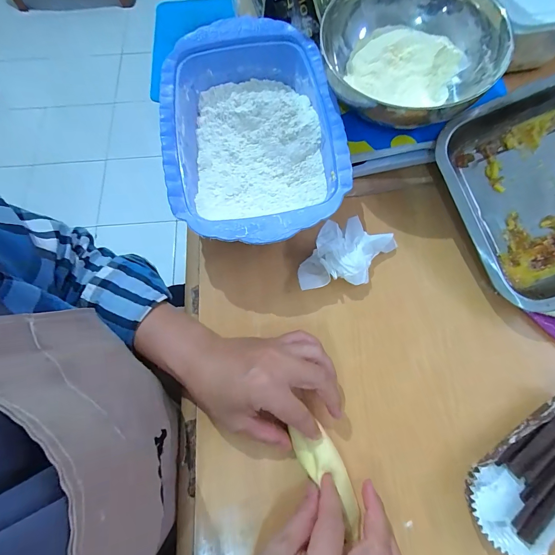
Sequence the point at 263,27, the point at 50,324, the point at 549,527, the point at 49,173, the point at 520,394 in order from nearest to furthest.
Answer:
the point at 50,324 < the point at 549,527 < the point at 520,394 < the point at 263,27 < the point at 49,173

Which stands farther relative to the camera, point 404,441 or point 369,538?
point 404,441

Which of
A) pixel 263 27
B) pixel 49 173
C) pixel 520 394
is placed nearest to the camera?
pixel 520 394

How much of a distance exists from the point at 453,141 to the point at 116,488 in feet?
1.296

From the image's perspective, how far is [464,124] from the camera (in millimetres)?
301

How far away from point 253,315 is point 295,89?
28.2 cm

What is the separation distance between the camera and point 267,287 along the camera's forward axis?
13.10 inches

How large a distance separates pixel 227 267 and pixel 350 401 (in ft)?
0.602

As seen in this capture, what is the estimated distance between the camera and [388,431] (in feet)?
0.958

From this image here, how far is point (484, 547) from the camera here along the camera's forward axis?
0.263 metres

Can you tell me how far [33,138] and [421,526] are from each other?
185.3 centimetres

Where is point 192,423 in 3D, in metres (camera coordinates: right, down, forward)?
(-0.078, 0.134, 0.301)

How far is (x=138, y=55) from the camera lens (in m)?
1.388

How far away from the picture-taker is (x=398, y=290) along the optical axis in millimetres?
329

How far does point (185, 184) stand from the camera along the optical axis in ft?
1.003

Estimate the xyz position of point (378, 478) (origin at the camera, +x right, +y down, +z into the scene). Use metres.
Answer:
(0.088, 0.173, 0.280)

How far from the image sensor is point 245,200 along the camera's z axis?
331mm

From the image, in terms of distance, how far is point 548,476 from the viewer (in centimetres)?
25.9

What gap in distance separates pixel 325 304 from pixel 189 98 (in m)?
0.283

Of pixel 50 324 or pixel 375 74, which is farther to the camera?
pixel 375 74

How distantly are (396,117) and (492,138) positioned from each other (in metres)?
0.121

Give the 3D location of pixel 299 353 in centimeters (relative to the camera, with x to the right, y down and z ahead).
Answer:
(1.9, 6.4, 27.0)

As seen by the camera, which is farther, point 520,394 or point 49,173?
point 49,173
